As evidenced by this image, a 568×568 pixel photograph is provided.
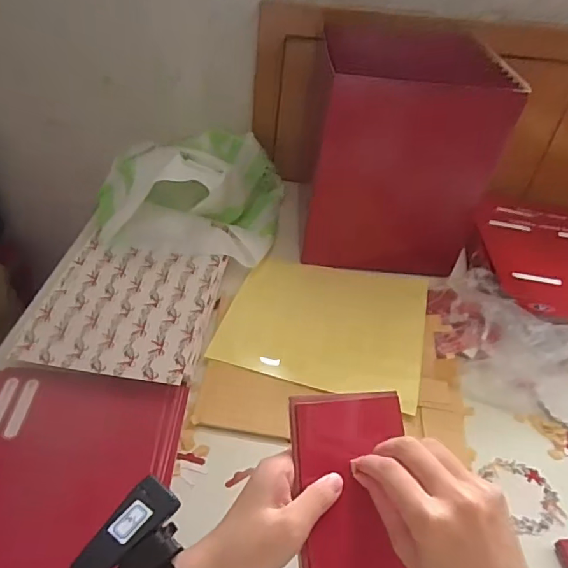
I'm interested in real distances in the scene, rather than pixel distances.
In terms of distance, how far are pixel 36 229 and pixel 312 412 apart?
81.5 centimetres

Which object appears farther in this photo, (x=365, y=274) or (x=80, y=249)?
(x=365, y=274)

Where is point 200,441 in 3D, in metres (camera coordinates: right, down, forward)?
(-0.077, 0.146, 0.436)

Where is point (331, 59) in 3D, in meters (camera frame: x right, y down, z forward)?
(0.067, -0.326, 0.743)

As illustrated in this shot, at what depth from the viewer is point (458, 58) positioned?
72.4cm

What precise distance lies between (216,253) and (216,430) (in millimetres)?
242

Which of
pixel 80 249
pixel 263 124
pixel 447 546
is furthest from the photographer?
pixel 263 124

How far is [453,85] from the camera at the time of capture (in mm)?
738

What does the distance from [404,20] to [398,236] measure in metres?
0.30

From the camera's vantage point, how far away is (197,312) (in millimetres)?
530

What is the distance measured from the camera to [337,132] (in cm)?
77.6

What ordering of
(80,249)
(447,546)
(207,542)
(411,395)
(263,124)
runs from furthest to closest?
(263,124) > (80,249) > (411,395) > (207,542) > (447,546)

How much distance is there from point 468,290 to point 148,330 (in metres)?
0.38

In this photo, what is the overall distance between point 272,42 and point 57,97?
1.520 ft

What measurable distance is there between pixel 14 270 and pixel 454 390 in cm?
82.6

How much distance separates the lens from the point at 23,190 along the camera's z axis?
3.094ft

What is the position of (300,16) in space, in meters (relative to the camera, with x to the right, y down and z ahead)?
(0.021, -0.375, 0.720)

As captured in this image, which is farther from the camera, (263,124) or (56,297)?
(263,124)

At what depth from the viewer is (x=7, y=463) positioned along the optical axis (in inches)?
15.49

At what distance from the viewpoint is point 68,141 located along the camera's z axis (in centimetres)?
96.4

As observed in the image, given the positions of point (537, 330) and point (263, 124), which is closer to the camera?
point (537, 330)

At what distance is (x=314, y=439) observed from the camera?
0.34 meters

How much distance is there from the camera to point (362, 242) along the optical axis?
0.80 meters
